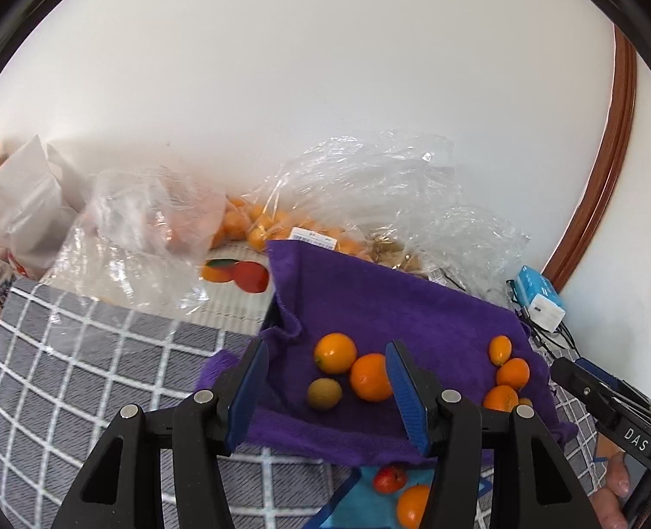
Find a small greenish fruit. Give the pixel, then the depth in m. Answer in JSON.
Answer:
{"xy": [324, 394], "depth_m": 0.170}

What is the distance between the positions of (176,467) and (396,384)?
83 millimetres

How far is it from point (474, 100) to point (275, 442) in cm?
50.0

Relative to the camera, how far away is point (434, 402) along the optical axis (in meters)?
0.069

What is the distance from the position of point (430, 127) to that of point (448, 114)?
0.039m

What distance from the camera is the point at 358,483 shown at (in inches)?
5.36

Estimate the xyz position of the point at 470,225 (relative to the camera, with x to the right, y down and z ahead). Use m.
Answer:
(0.219, -0.062, 0.358)

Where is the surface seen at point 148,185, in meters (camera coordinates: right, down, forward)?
(-0.190, -0.087, 0.231)

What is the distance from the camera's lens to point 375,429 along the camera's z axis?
171mm

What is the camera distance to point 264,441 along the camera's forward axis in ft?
0.455

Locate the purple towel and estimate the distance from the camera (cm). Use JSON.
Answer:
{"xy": [396, 318], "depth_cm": 28.8}

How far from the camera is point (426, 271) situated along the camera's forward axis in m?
0.332

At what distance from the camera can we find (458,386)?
224 mm

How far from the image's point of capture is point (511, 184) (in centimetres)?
40.0

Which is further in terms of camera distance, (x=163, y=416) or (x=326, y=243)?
(x=326, y=243)

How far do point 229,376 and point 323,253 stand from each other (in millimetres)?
220

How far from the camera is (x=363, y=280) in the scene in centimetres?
29.8

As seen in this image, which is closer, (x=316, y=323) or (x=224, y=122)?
(x=316, y=323)

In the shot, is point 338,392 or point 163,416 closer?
point 163,416
